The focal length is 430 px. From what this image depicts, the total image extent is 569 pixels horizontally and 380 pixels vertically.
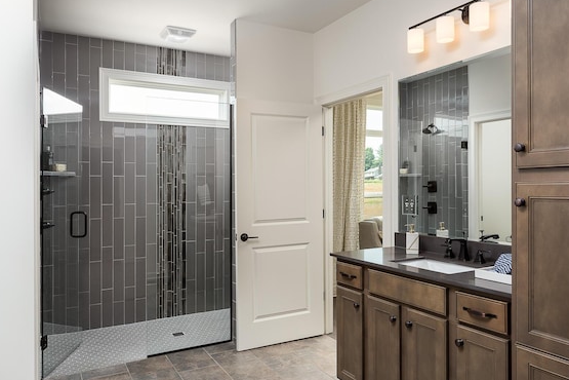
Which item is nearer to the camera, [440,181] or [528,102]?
[528,102]

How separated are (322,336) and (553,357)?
8.57 ft

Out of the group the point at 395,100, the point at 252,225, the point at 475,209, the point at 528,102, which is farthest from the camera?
the point at 252,225

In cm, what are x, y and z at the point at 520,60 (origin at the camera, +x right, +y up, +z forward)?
(93, 51, 168)

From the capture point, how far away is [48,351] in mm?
3345

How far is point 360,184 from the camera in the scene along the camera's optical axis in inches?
210

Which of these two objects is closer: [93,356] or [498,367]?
[498,367]

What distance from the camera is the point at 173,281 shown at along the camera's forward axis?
3943 mm

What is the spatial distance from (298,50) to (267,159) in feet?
3.59

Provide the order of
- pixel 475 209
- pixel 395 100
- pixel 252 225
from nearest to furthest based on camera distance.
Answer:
pixel 475 209, pixel 395 100, pixel 252 225

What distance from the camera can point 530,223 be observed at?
1.65 m

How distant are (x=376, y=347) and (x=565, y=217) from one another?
4.40 feet

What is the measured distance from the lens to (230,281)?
12.9 feet

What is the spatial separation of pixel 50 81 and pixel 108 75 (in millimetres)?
503

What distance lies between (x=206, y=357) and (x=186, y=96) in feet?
8.45

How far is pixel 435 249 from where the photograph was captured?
9.22ft

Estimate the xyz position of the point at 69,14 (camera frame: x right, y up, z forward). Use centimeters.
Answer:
(-178, 144, 356)

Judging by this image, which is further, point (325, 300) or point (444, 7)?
point (325, 300)

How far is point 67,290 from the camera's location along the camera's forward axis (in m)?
3.81

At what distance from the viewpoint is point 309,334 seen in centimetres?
393

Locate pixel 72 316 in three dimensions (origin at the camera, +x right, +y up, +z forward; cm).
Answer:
(-194, -116, 391)

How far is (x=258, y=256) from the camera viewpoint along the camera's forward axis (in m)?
3.76

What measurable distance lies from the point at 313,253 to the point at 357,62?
5.69 ft
